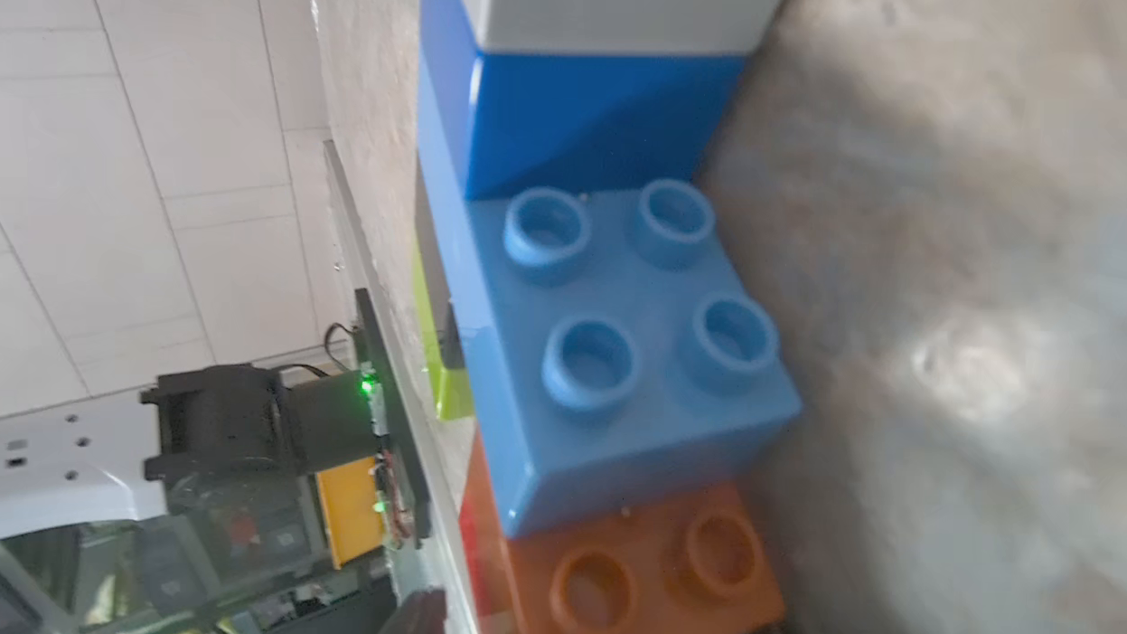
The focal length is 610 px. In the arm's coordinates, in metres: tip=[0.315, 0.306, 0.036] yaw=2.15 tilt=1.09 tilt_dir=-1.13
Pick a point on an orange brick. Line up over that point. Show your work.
Orange brick: at (641, 587)
Where the gripper would land: (702, 559)
Offset right in the image ≈ 0.017 m, ignoring height (the point only appears left of the landing spot because of the viewpoint)
Offset up in the image ≈ 0.020 m, ignoring height (the point only appears below the landing spot because of the viewpoint)
Image right, in the arm's axes = (cos(yaw), sin(yaw)) = (cos(2.15), sin(2.15)) = (-0.547, 0.837)
Image up, in the arm's axes = (-sin(yaw), cos(yaw)) = (-0.837, -0.547)
Move = offset right · image right + offset up · image up = 0.017 · (-0.547, 0.837) + 0.020 · (-0.837, -0.547) = (-0.026, 0.003) m
New position = tip + move = (0.315, 0.306) + (-0.026, 0.003) = (0.289, 0.309) m
Distance to move = √((-0.026)² + 0.003²) = 0.026 m
Lined up already (within 0.02 m)? 0.026 ≥ 0.02, so no
